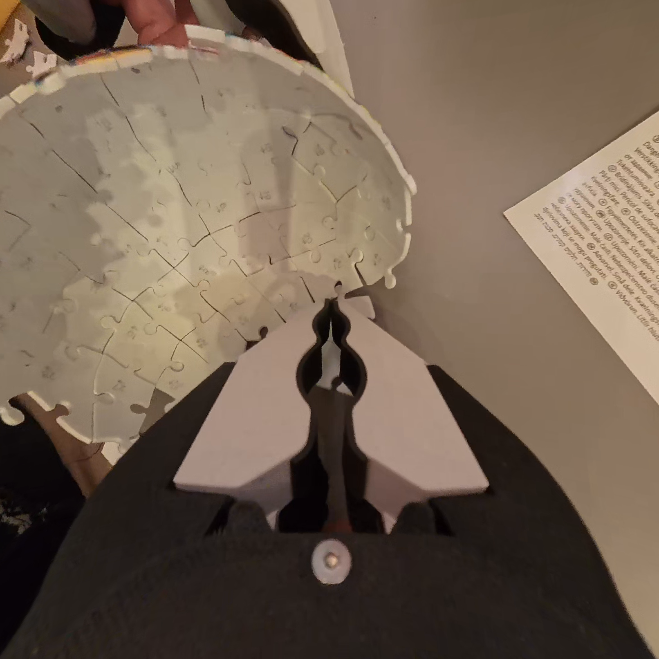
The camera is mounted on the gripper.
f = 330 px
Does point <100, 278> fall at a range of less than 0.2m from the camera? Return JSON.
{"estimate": true}

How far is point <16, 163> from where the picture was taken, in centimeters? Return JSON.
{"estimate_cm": 7.6}

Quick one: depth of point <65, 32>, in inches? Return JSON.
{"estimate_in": 5.1}

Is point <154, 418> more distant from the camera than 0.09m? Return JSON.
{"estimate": true}

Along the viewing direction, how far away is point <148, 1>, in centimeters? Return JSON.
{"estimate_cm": 13.0}

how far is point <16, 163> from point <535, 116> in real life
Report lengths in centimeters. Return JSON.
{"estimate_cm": 17.6}

